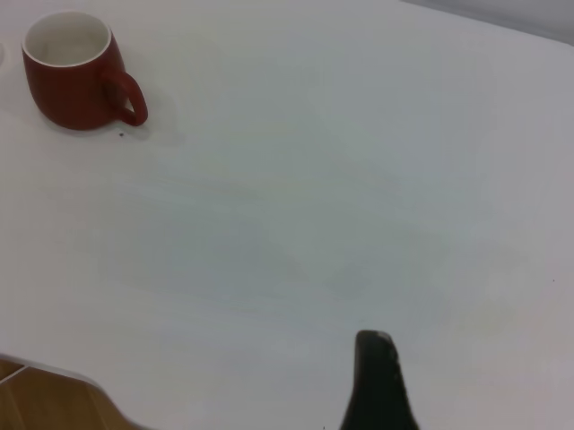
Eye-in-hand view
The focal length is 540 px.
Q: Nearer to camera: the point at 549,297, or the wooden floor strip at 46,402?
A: point at 549,297
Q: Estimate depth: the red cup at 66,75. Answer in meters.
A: 0.502
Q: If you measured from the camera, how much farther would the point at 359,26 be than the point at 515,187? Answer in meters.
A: 0.109
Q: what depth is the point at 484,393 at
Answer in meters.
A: 0.465
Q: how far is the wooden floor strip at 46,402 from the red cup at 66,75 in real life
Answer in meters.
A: 0.920
